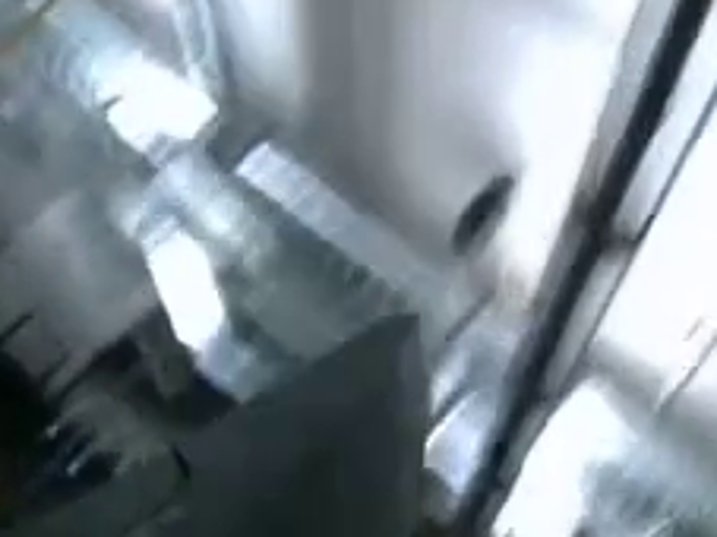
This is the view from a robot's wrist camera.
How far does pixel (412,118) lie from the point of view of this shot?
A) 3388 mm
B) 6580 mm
A) 3388 mm
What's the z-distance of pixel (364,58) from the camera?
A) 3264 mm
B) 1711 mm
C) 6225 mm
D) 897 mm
A) 3264 mm
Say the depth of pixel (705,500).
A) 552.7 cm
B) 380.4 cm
B) 380.4 cm
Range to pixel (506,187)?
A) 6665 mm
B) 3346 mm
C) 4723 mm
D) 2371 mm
B) 3346 mm
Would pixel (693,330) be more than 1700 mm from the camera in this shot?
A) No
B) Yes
B) Yes
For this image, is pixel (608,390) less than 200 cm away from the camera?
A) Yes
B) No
B) No
